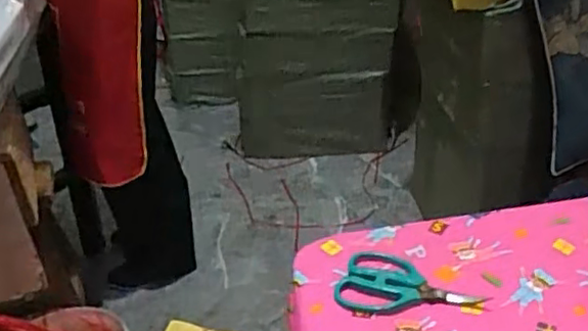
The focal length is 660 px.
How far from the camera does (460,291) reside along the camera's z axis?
660 mm

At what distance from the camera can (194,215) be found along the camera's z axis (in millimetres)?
2038

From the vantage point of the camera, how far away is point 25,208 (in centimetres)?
134.8

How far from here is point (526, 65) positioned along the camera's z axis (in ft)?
4.210

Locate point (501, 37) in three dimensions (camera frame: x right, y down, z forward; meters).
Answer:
(0.412, -0.255, 1.271)

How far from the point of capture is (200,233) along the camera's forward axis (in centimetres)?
199.3

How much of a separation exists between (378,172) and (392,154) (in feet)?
0.619

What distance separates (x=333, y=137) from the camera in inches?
95.47

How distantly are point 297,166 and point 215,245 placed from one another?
0.436 meters

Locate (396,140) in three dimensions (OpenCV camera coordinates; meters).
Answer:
(0.361, -0.088, 2.320)

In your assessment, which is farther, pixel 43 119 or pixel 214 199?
pixel 214 199

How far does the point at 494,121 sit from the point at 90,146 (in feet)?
3.131

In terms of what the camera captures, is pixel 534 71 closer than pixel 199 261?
Yes

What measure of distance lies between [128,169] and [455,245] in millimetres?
1130

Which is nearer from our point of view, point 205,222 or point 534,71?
point 534,71

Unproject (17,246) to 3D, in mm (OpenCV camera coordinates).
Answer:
(-514, 150, 1344)

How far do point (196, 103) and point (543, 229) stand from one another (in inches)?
82.90

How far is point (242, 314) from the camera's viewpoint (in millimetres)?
1696

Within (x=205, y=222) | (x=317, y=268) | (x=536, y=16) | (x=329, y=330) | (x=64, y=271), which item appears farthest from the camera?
(x=205, y=222)

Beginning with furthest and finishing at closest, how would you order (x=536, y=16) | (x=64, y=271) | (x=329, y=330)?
(x=64, y=271) → (x=536, y=16) → (x=329, y=330)

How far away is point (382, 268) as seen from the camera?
0.696 meters

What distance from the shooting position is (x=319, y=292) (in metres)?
0.683

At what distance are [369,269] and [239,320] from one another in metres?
1.039
